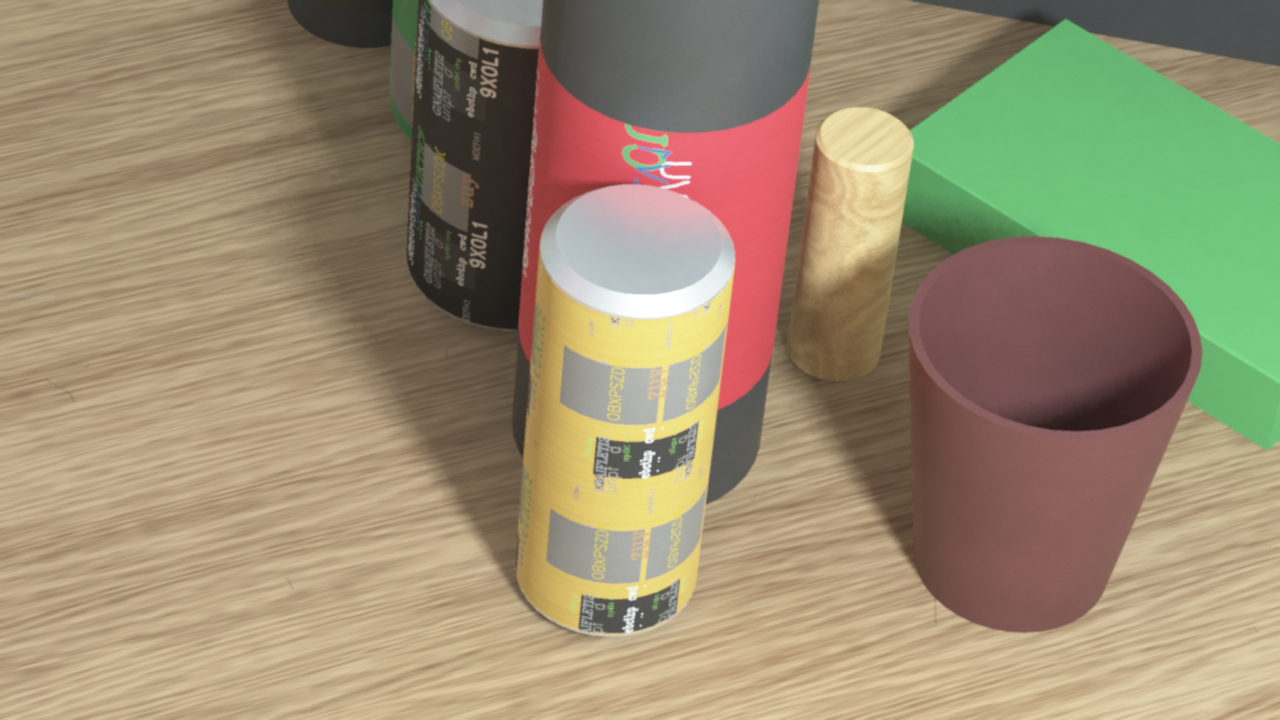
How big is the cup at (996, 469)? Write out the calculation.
Actual span ≈ 11.4 cm
Edges: (939, 601), (1095, 246)
Span in the image = sqrt((1095 - 939)^2 + (601 - 246)^2) = 388 px
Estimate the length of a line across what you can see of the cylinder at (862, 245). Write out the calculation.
Actual span ≈ 2.9 cm
Edges: (802, 237), (896, 251)
Span in the image = sqrt((896 - 802)^2 + (251 - 237)^2) = 95 px
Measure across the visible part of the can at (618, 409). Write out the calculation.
Actual span ≈ 5.2 cm
Edges: (528, 400), (715, 420)
Span in the image = sqrt((715 - 528)^2 + (420 - 400)^2) = 188 px
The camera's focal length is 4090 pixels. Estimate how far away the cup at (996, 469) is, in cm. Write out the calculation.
Depth = focal length * actual span / span in the image = 4090 * 11.4 / 388 = 120.2 cm
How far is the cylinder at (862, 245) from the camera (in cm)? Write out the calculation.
Depth = focal length * actual span / span in the image = 4090 * 2.9 / 95 = 124.9 cm
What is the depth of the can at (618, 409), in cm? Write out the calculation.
Depth = focal length * actual span / span in the image = 4090 * 5.2 / 188 = 113.1 cm
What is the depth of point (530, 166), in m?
1.171
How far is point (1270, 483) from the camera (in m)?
1.248
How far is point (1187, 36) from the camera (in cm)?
139.4
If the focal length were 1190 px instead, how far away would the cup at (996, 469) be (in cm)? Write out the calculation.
Depth = focal length * actual span / span in the image = 1190 * 11.4 / 388 = 35.0 cm
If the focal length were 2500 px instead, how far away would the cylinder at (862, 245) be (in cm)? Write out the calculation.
Depth = focal length * actual span / span in the image = 2500 * 2.9 / 95 = 76.3 cm
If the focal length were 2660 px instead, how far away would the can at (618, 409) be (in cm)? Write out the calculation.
Depth = focal length * actual span / span in the image = 2660 * 5.2 / 188 = 73.6 cm
